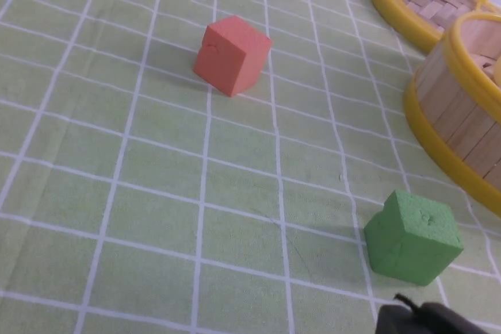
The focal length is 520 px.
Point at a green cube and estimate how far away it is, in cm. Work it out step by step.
Position in the image: (414, 239)
Edge pixels: (366, 224), (459, 254)
Size in the image = sqrt((459 - 366)**2 + (254 - 224)**2) = 98 px
Physical size ~ 5.2 cm
Distance = focal length * physical size / size in the image = 520 * 5.2 / 98 = 27.6 cm
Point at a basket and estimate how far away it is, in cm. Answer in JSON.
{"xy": [488, 150], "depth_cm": 35.7}
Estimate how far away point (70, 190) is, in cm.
25.3
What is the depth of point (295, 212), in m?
0.298
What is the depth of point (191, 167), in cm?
29.5
